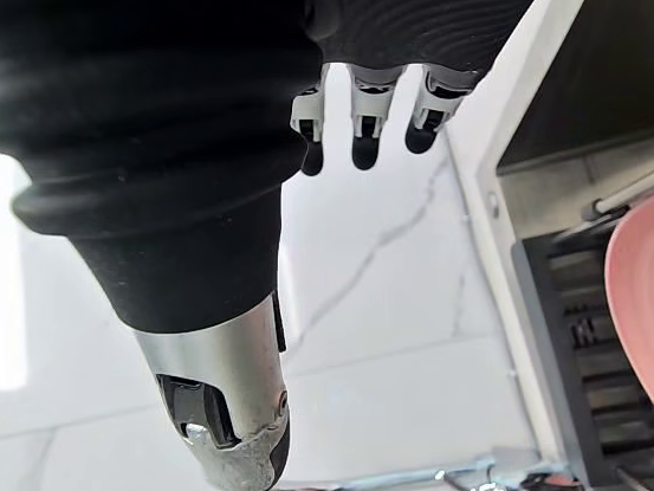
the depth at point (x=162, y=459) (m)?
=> roughly 0.542m
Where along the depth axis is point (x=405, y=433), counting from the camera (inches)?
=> roughly 18.9in
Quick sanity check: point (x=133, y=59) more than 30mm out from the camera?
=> yes
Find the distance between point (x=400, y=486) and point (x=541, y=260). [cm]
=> roughly 34.8cm
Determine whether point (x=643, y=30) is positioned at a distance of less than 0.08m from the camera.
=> no
